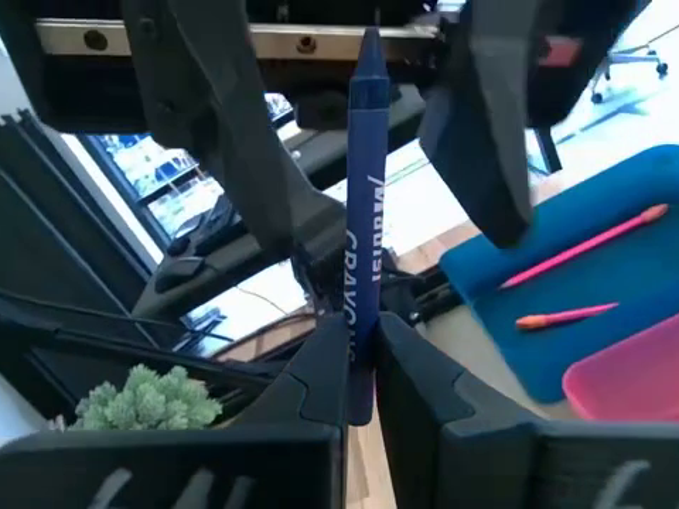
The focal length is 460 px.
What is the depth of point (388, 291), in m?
0.52
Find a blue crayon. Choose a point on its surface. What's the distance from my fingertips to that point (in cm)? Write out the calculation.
Where the fingertips would meet: at (365, 333), depth ~ 10.9 cm
Blue crayon: at (371, 84), depth ~ 8.3 cm
Ahead = object depth - fingertip depth = 8.3 - 10.9 = -2.6 cm
Right of the fingertips ~ -0.1 cm
Down from the fingertips ~ -5.0 cm
Straight-line distance = sqrt(ahead**2 + right**2 + down**2) = sqrt((-2.6)**2 + (-0.1)**2 + (-5.0)**2) = 5.6 cm
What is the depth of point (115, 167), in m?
3.17
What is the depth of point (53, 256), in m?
2.77
